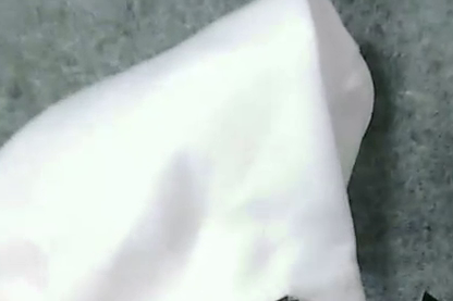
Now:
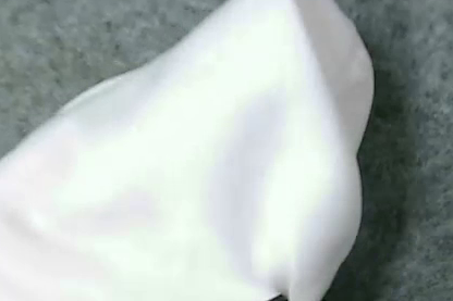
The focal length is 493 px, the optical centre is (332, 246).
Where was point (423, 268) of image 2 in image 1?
[451, 274]
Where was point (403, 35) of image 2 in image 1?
[437, 73]
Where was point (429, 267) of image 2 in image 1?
out of view
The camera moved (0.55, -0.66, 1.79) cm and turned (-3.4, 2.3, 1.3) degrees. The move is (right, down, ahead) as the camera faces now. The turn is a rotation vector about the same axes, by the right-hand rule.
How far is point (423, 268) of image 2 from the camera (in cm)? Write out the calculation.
In image 1: (451, 274)
Lens distortion: small
Without the rotation = (451, 274) rotated by (3.4, -2.3, -1.3) degrees = (430, 242)
Parallax in y = 242 − 268 = -26 px
Pixels from centre = 242 − 246 = -4 px
Depth = (focal length × move down − pixels from centre × move ahead) / parallax = (493 × (-0.66) − (-4) × 1.79) / (-26) = (-325.38 − (-7.16)) / (-26) = -318.22 / (-26) = 12.2 cm
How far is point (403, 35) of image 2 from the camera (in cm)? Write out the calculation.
In image 1: (437, 73)
Lens distortion: small
Without the rotation = (437, 73) rotated by (3.4, -2.3, -1.3) degrees = (414, 39)
Parallax in x = 414 − 403 = 11 px
Pixels from centre = 414 − 332 = 82 px
Depth = (focal length × move right − pixels from centre × move ahead) / parallax = (493 × 0.55 − 82 × 1.79) / 11 = (271.15 − 146.78) / 11 = 124.37 / 11 = 11.3 cm
